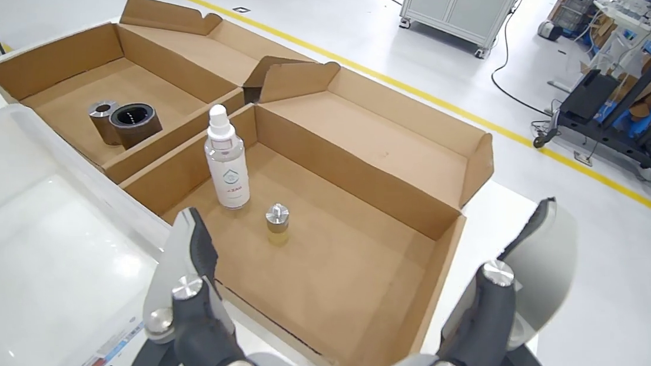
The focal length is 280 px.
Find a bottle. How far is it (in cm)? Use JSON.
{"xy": [226, 167], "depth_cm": 30.2}
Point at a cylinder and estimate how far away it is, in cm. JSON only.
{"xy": [100, 120], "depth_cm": 35.7}
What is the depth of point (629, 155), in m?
1.63
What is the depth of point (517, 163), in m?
1.53
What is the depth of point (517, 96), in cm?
203.8
